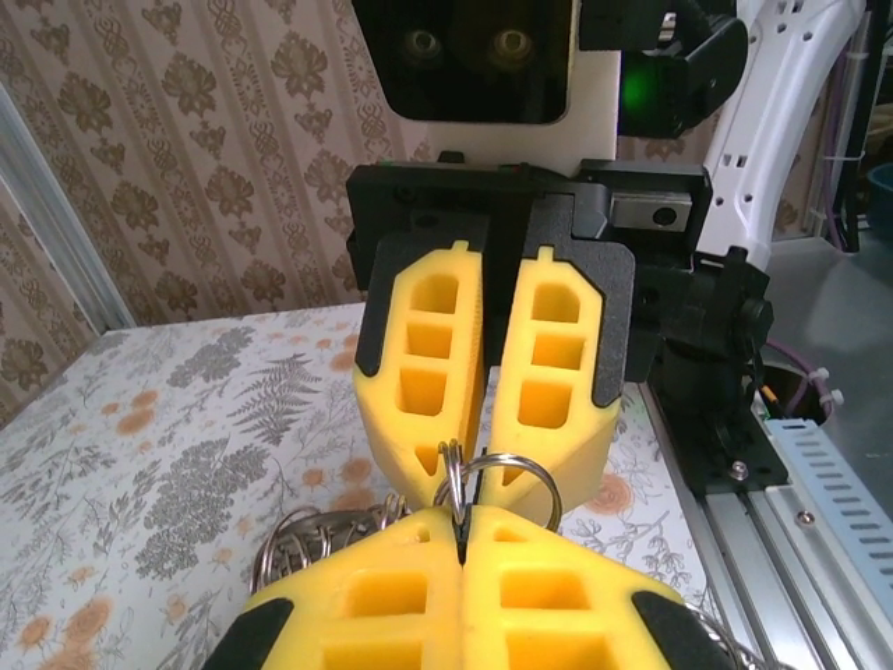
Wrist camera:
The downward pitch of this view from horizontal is 33 degrees.
